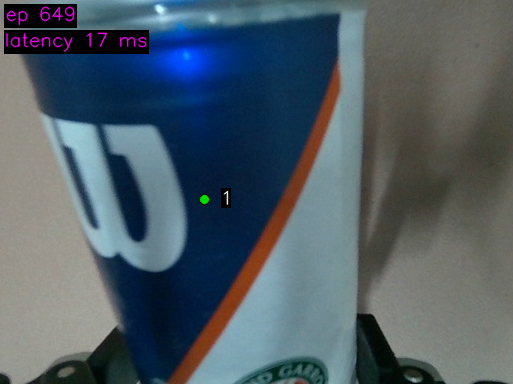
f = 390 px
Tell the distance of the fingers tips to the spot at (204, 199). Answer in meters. 0.114
